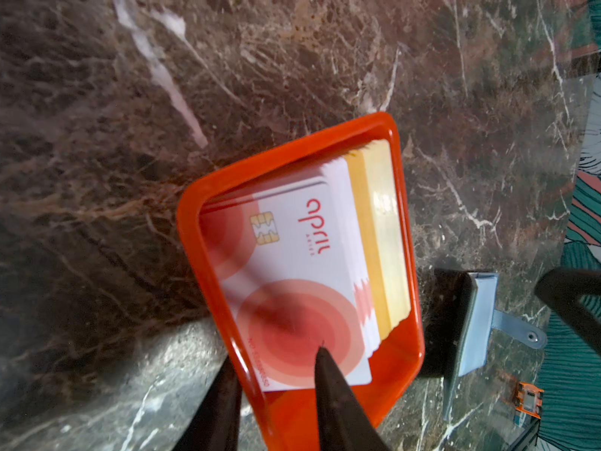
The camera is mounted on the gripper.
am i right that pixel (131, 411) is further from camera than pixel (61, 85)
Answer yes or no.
yes
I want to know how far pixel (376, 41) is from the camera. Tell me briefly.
Roughly 15.6 centimeters.
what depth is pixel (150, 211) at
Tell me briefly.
Close to 9.1 centimeters.
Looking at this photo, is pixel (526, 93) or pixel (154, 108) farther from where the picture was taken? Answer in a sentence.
Pixel (526, 93) lies farther out.
